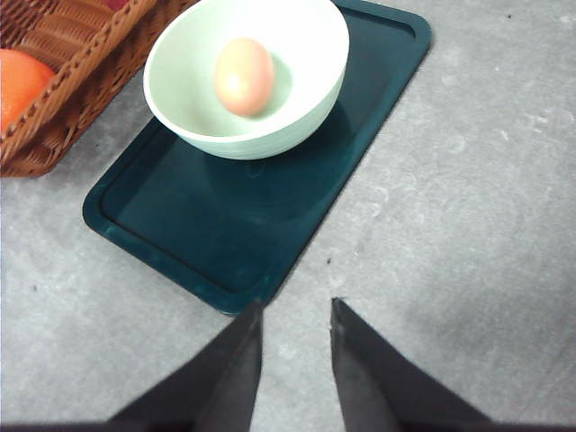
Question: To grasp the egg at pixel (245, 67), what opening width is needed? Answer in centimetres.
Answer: Best guess: 4.2 centimetres.

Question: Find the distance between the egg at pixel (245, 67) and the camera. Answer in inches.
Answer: Its depth is about 11.0 inches.

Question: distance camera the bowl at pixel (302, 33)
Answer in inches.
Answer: I'd say 11.4 inches.

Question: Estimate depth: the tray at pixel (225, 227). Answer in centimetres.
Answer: It's about 27.4 centimetres away.

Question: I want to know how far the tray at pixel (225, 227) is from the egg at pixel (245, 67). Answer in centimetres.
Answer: I get 11.0 centimetres.

